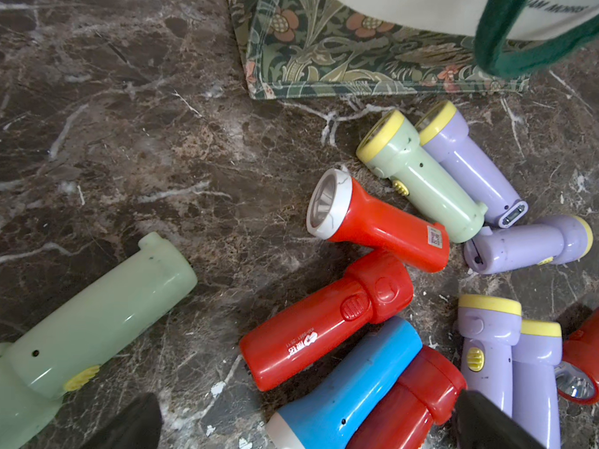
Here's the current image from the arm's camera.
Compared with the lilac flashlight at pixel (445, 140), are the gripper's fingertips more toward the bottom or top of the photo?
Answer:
Bottom.
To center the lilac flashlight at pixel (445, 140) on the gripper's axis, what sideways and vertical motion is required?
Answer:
Right: 11.7 cm / up: 4.6 cm.
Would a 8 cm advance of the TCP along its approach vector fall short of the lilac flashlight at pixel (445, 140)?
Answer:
Yes.
